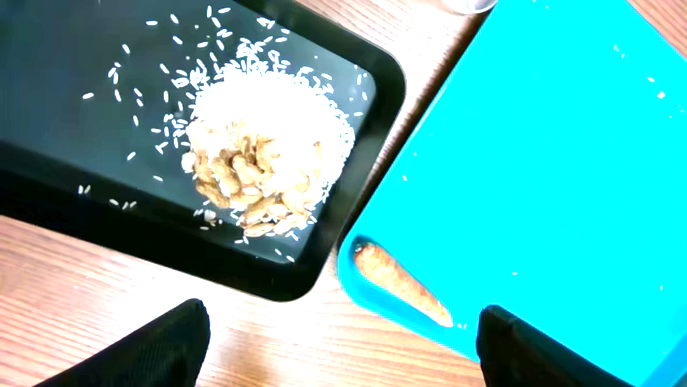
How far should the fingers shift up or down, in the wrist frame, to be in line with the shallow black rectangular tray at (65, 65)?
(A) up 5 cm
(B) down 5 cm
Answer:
A
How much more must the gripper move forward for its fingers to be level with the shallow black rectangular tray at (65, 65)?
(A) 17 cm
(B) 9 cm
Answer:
A
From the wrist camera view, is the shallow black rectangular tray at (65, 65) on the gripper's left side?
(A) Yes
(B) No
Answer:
A
